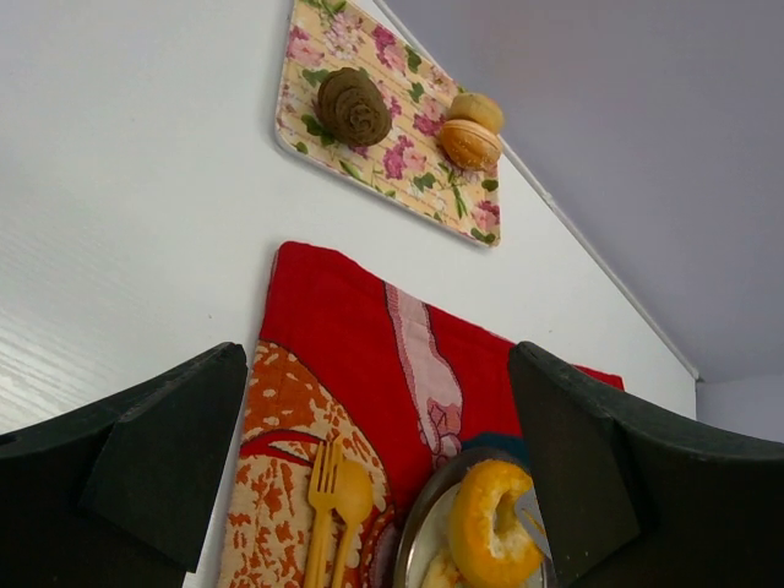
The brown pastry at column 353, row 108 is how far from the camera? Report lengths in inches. Roughly 16.0 inches from the viewpoint.
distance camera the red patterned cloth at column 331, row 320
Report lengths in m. Somewhere near 0.384 metres.
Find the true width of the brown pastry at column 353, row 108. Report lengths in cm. About 5.9 centimetres across.
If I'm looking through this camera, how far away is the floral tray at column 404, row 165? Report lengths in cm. I'd say 50.6 centimetres.
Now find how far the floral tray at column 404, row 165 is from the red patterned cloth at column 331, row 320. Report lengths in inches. roughly 8.2 inches
